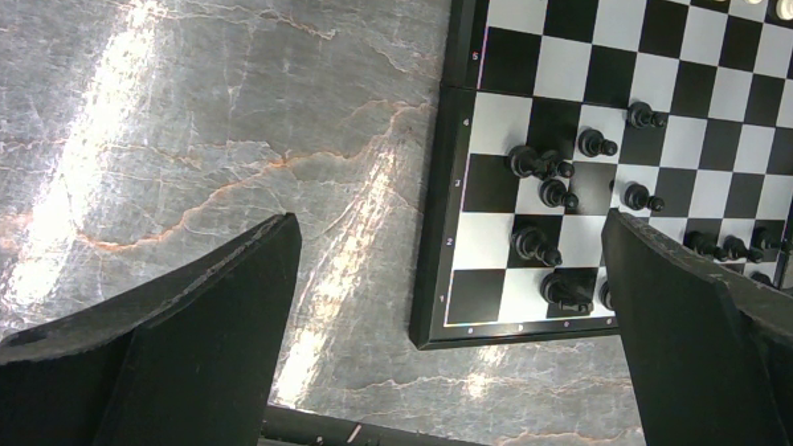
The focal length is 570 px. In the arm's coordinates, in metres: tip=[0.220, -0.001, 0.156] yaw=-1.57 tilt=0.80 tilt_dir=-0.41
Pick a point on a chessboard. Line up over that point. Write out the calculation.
Chessboard: at (603, 53)
Spot straight below the gripper: (337, 145)
Offset right in the picture ≈ 0.144 m
Offset up in the picture ≈ 0.046 m
Picture right, in the arm's axes = (cos(yaw), sin(yaw)) = (cos(-1.57), sin(-1.57)) = (0.001, -1.000)
Picture up, in the arm's axes = (-sin(yaw), cos(yaw)) = (1.000, 0.001)
Move = offset right × picture right + offset up × picture up = 0.144 × (0.001, -1.000) + 0.046 × (1.000, 0.001) = (0.046, -0.144) m
Goal = tip + move = (0.220, -0.001) + (0.046, -0.144) = (0.266, -0.145) m
Length of the move = √(0.046² + (-0.144)²) = 0.151 m
Lined up before moving (within 0.02 m)? 0.151 ≥ 0.02, so no
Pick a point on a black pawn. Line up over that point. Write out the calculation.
Black pawn: at (528, 238)
Spot straight below the gripper: (337, 145)
Offset right in the picture ≈ 0.100 m
Offset up in the picture ≈ -0.056 m
Picture right, in the arm's axes = (cos(yaw), sin(yaw)) = (cos(-1.57), sin(-1.57)) = (0.001, -1.000)
Picture up, in the arm's axes = (-sin(yaw), cos(yaw)) = (1.000, 0.001)
Move = offset right × picture right + offset up × picture up = 0.100 × (0.001, -1.000) + (-0.056) × (1.000, 0.001) = (-0.056, -0.100) m
Goal = tip + move = (0.220, -0.001) + (-0.056, -0.100) = (0.164, -0.101) m
Length of the move = √((-0.056)² + (-0.100)²) = 0.115 m
Lined up before moving (within 0.02 m)? 0.115 ≥ 0.02, so no
